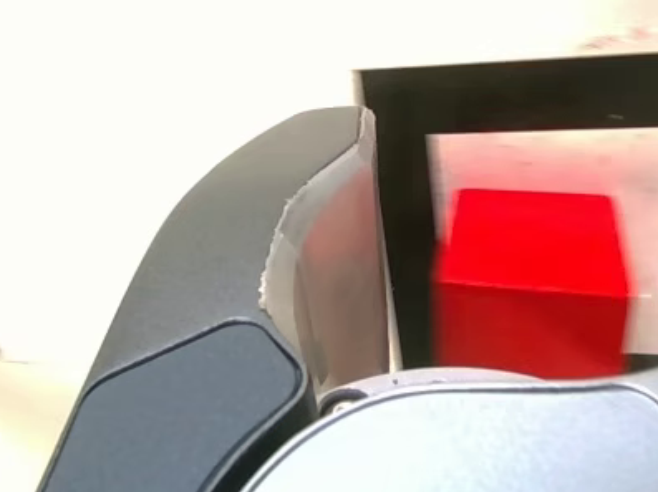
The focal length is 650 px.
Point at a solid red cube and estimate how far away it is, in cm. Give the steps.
Location: (529, 289)
Edges: (435, 279), (627, 289)
Span in pixels = √((627 - 435)² + (289 - 279)²) = 192 px
Physical span ≈ 4.0 cm
Distance from the camera = focal length · physical span / span in pixels = 650 · 4.0 / 192 = 13.5 cm
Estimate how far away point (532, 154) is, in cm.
16.3
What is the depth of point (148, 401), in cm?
6.6
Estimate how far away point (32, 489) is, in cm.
29.5
